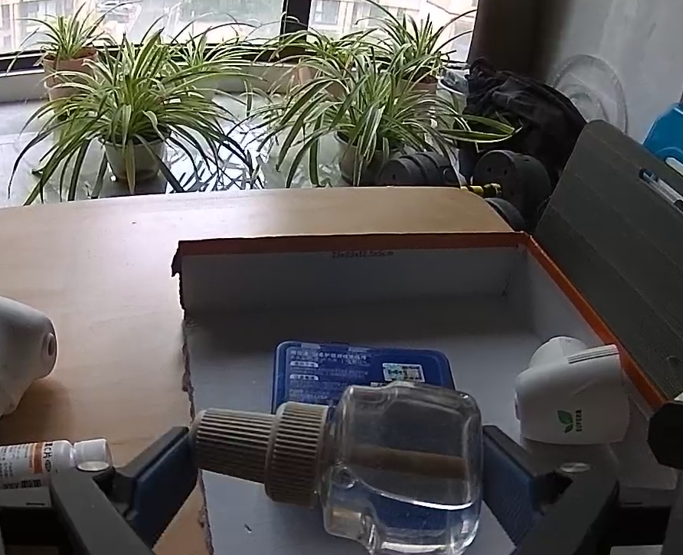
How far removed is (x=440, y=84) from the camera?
1532 mm

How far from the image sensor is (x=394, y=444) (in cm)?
12.4

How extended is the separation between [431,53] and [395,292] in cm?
144.7

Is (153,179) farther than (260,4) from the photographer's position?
No

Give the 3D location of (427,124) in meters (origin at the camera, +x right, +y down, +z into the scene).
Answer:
(0.186, -0.332, 1.201)

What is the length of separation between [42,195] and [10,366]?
921mm

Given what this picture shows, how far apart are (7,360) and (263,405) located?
0.415 ft

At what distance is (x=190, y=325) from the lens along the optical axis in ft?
1.03

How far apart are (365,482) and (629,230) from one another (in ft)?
2.54

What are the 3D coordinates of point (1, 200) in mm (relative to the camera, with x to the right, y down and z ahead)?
(-734, -175, 1079)

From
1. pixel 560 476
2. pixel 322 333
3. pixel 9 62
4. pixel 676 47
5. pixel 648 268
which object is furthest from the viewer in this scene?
pixel 9 62

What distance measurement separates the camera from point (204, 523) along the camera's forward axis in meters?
0.22

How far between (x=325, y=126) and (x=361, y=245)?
2.704 feet

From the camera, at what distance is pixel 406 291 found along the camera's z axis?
0.35 metres

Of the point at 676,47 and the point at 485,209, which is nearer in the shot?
the point at 485,209

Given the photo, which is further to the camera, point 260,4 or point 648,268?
point 260,4

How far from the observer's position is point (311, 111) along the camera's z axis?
42.93 inches

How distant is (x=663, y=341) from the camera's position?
69.7cm

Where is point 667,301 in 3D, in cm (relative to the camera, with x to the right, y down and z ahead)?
(44.6, 2.8, 69.4)

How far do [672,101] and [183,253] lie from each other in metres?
1.25

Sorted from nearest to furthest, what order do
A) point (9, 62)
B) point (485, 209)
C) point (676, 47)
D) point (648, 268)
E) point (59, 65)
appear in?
point (485, 209) < point (648, 268) < point (676, 47) < point (59, 65) < point (9, 62)

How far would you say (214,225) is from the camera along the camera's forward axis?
40.4 cm

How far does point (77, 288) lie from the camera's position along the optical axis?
0.33 m
